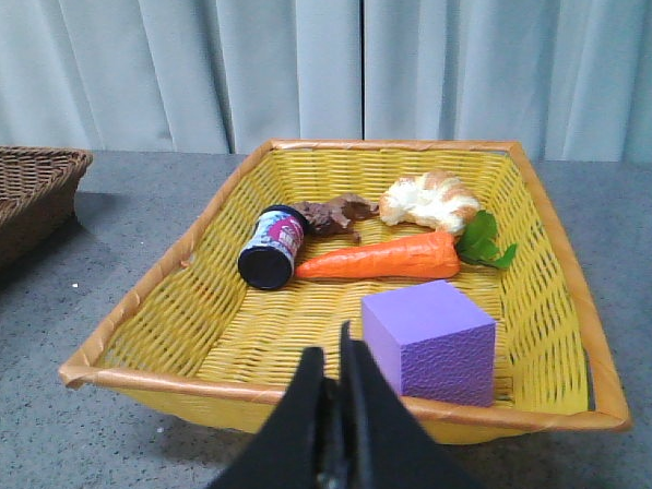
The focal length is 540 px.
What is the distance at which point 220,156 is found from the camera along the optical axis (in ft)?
2.513

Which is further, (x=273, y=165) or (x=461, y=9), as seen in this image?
(x=461, y=9)

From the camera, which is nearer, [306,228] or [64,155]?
[306,228]

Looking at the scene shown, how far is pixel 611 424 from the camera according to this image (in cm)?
25.1

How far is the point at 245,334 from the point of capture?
1.355ft

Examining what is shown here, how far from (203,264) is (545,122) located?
0.484 m

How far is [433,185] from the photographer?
52.1cm

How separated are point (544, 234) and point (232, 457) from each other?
27.2cm

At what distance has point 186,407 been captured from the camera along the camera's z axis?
11.80 inches

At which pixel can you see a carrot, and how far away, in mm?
(378, 258), 458 mm

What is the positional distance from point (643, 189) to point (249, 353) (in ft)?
1.628

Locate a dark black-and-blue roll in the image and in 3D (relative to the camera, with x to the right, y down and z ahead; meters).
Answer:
[274,248], at (-0.042, 0.003, 0.440)

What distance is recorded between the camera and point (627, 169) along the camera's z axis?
26.30 inches

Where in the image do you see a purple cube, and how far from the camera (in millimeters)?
[430, 342], 293 millimeters

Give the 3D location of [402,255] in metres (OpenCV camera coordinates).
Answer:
(0.065, 0.010, 0.455)

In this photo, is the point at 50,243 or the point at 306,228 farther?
the point at 50,243

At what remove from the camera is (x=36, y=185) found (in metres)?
0.628

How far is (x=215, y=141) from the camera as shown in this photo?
0.773 m

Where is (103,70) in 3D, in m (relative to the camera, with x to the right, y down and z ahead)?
(-0.307, -0.240, 0.744)

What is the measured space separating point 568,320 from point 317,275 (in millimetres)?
207
